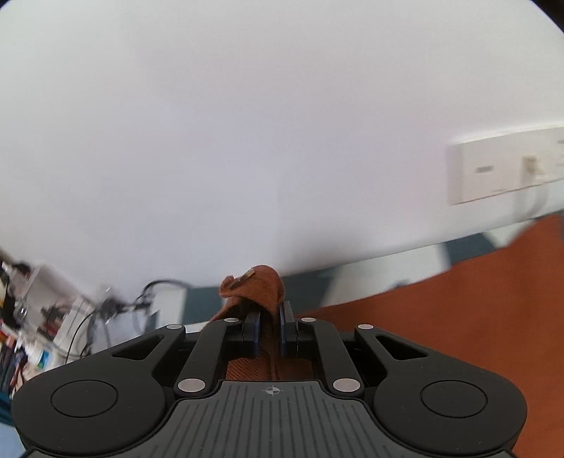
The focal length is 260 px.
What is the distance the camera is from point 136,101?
0.223 meters

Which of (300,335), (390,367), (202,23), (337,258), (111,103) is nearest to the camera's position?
(390,367)

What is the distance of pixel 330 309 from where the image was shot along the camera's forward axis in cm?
33.9

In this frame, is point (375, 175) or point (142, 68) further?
point (375, 175)

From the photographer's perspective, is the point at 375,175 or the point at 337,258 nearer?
the point at 375,175

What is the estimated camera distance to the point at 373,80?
0.196m

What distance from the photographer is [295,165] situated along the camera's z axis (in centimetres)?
28.3

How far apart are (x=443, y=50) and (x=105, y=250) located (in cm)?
58.0

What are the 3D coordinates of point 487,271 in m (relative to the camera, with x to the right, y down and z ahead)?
(0.281, 0.037, 0.256)

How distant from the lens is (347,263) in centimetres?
39.8

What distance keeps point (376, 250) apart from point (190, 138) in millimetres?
292

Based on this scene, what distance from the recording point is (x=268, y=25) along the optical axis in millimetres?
168

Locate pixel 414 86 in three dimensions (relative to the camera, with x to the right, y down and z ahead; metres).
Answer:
(0.137, -0.148, 0.191)

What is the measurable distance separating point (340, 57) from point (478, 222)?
29.5cm

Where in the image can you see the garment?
[254,282]

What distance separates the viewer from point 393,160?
10.26 inches

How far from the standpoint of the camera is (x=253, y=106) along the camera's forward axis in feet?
0.752

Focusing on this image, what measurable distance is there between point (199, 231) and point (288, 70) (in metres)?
0.249
